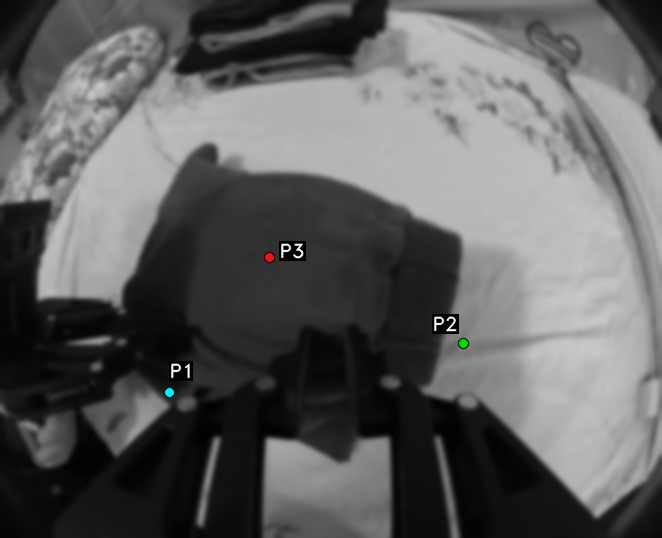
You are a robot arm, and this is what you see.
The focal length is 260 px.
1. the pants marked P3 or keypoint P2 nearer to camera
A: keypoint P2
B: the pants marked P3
B: the pants marked P3
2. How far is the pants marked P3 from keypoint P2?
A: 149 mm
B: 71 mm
A: 149 mm
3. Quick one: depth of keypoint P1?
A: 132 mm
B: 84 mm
A: 132 mm
